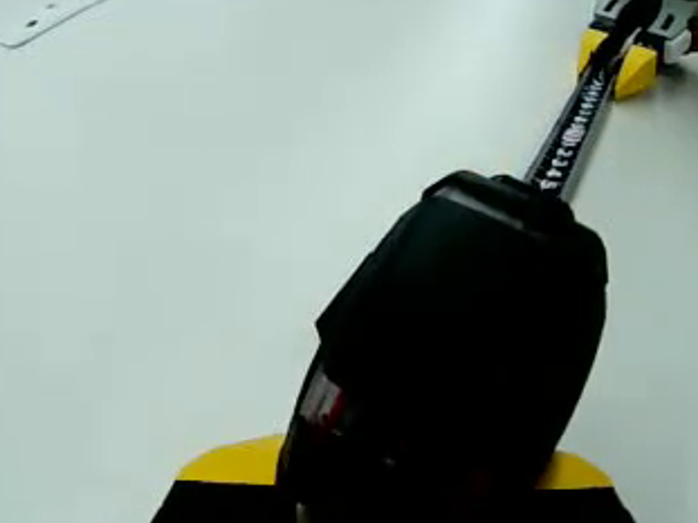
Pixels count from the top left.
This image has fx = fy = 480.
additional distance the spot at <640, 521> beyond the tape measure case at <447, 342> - 50 millimetres
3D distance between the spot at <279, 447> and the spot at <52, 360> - 92 millimetres
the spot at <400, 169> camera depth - 211 millimetres
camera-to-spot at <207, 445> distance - 129 millimetres
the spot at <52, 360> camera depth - 138 millimetres
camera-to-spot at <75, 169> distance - 193 millimetres
